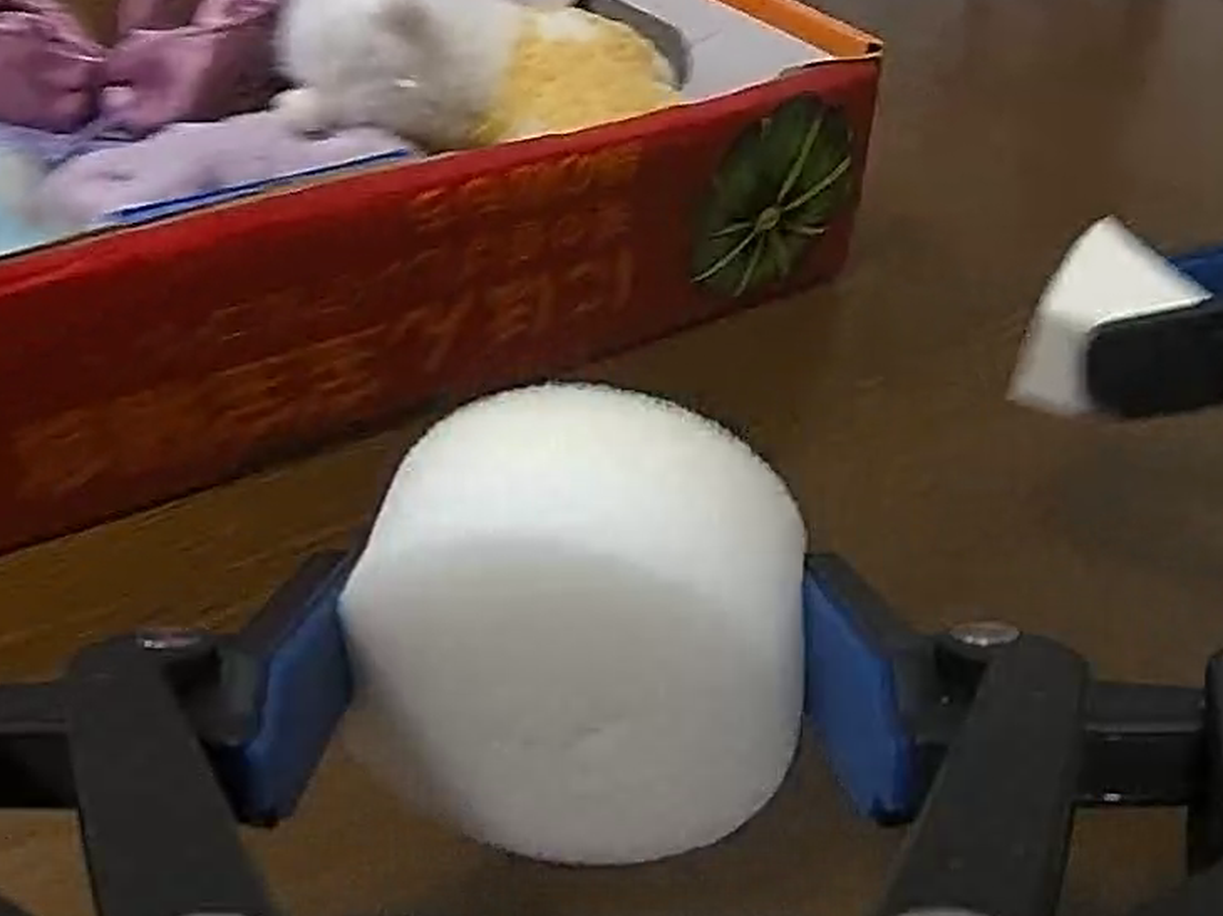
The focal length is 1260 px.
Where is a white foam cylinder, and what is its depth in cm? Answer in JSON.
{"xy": [582, 642], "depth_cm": 12.5}
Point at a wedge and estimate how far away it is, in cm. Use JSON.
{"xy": [1084, 307], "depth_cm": 22.0}
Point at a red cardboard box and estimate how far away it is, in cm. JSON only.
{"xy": [255, 332], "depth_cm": 25.7}
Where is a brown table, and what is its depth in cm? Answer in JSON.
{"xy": [1093, 499], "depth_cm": 28.7}
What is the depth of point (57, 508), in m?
0.250
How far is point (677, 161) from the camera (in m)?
0.303
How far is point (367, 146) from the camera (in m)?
0.340
